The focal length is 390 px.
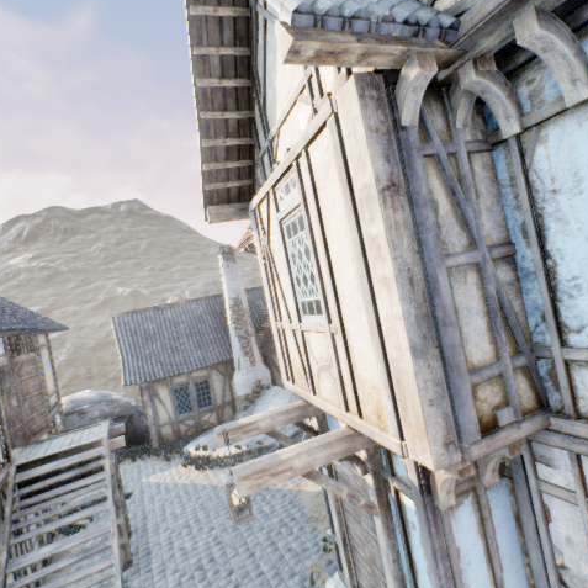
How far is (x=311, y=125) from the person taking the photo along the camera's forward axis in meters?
3.59

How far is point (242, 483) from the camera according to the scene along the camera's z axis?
145 inches

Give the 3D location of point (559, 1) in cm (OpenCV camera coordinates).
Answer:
(159, -175, 216)

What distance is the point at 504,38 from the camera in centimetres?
247

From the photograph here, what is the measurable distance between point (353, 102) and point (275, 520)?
33.3 ft

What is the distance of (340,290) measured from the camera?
380 centimetres

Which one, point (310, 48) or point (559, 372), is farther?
point (559, 372)

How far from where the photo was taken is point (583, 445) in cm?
289

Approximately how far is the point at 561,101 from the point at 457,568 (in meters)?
3.89

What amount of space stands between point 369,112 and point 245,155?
3.93m

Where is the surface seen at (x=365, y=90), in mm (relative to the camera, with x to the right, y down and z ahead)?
(544, -1528, 2858)

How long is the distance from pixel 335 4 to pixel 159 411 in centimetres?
1759

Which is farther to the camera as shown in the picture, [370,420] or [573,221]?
[370,420]

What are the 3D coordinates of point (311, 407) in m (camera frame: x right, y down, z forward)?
(0.26, 1.53, 5.44)

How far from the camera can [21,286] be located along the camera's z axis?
7746cm

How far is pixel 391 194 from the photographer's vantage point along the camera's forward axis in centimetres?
288

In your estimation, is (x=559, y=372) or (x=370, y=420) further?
(x=370, y=420)

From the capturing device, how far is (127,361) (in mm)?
17488

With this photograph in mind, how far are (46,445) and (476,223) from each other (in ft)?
36.6

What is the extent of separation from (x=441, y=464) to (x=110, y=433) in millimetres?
10316

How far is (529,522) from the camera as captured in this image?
3.52 m

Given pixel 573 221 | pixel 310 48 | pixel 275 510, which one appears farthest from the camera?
pixel 275 510

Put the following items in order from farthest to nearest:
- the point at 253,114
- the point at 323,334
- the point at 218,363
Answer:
the point at 218,363, the point at 253,114, the point at 323,334
